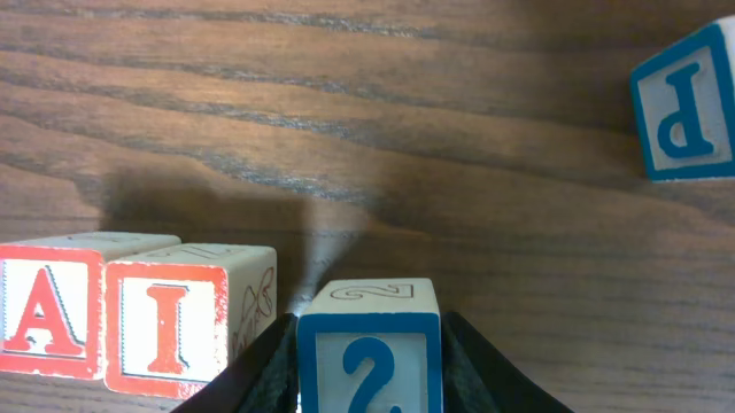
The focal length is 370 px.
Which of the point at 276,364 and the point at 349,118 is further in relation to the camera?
the point at 349,118

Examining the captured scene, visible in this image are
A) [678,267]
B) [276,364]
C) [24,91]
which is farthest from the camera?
[24,91]

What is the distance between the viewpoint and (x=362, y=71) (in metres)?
0.105

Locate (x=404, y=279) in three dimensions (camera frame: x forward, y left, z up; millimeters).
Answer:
(103, -11, -21)

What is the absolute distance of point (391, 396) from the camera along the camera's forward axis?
0.249ft

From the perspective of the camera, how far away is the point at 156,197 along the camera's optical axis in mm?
113

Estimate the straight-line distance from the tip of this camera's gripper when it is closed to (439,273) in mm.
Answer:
28

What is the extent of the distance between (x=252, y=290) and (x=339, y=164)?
41 millimetres

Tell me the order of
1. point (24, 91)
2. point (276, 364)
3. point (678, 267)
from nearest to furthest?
1. point (276, 364)
2. point (678, 267)
3. point (24, 91)

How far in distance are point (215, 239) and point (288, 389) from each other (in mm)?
50

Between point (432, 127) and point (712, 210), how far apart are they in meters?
0.074

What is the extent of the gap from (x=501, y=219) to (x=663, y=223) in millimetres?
41

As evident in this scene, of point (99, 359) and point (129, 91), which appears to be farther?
point (129, 91)

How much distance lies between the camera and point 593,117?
9.7 centimetres

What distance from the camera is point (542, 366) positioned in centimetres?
10.0

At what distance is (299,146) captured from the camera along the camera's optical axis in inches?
4.22

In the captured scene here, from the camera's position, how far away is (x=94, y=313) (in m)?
0.082

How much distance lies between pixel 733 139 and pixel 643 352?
59 mm

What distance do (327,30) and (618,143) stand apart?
8.4 centimetres

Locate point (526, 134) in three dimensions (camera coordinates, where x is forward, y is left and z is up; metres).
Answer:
(0.100, -0.044, 0.019)

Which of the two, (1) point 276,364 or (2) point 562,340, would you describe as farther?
(2) point 562,340

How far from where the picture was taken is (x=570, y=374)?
0.325 ft

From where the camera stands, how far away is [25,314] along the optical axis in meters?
0.085

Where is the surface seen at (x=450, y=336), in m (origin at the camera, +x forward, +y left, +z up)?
(0.080, -0.019, -0.028)

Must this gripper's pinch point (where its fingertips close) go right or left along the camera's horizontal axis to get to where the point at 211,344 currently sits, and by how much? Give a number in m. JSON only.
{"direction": "left", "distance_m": 0.032}

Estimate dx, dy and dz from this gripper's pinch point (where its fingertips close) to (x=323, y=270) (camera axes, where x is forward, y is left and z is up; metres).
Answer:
(0.012, 0.011, 0.016)

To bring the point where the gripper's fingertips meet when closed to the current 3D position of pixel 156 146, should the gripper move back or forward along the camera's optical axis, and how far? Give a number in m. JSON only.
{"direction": "forward", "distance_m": 0.018}
